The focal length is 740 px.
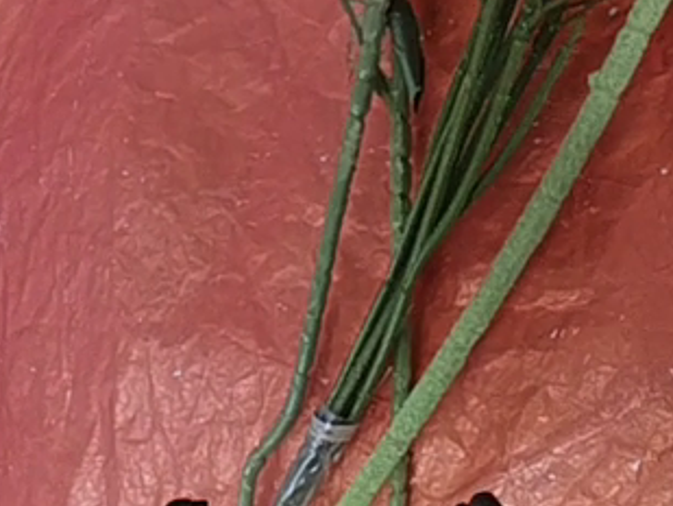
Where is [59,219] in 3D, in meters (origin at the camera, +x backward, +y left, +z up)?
(-0.249, 0.097, 0.010)

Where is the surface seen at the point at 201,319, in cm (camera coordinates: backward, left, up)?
(-21.9, 4.0, -2.0)

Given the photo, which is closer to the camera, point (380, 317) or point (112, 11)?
point (380, 317)

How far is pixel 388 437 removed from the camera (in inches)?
6.63

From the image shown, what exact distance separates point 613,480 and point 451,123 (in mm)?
87

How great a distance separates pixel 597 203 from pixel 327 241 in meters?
0.067

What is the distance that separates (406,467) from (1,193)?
7.55 inches

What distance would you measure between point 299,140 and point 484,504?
0.139 metres

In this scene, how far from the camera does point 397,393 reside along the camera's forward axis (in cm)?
18.1

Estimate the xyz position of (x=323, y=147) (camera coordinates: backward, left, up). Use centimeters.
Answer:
(-20.6, 0.4, 3.0)

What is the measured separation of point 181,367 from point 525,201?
0.114 meters

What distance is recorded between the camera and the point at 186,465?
0.223 meters

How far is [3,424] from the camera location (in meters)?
0.273

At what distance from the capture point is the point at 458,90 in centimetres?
16.1

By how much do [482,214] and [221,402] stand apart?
0.095 metres

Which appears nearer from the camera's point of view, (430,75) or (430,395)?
(430,395)

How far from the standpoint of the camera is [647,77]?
0.513 ft

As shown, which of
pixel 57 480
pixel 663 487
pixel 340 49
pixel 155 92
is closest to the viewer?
pixel 663 487

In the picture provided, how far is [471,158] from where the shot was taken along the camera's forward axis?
158 millimetres

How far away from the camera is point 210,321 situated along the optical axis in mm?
218

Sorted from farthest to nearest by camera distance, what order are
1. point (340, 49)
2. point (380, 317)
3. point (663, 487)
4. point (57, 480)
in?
point (57, 480), point (340, 49), point (380, 317), point (663, 487)

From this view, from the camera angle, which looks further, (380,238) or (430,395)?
(380,238)

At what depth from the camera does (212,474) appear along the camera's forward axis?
21.7cm
